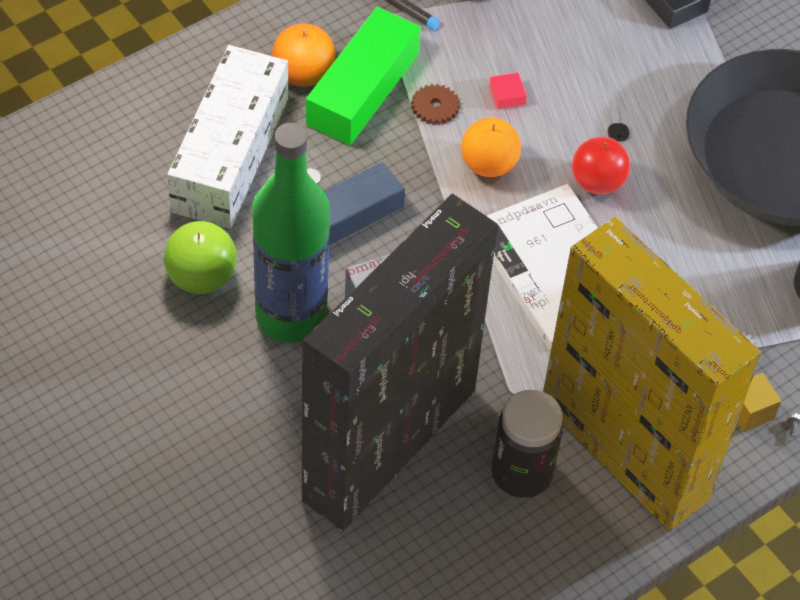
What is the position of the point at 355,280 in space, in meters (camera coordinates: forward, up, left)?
(2.134, 0.020, 0.046)

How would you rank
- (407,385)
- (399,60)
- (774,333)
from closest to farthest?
(407,385), (774,333), (399,60)

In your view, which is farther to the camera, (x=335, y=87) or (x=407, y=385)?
(x=335, y=87)

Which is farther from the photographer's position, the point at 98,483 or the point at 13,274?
the point at 13,274

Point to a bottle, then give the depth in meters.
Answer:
[290,243], 2.025 meters

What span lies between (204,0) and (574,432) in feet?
5.03

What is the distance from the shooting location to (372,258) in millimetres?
2238

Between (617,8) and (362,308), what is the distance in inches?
29.77

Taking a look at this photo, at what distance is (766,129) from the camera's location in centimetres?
235.1

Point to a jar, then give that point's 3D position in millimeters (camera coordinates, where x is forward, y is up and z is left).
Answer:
(527, 443), at (1993, -138, -122)

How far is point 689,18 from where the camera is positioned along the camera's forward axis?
243.9 centimetres

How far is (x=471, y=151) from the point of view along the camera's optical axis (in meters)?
2.26

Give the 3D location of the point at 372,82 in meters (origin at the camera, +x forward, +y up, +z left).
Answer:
(2.311, 0.242, 0.031)

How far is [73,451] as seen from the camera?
2.09 metres

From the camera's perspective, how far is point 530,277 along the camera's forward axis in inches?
87.02

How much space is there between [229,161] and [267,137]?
0.10 meters

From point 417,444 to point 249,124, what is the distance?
1.347 ft

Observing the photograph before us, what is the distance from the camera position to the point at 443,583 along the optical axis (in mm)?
2027

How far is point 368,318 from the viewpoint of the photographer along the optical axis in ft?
6.04
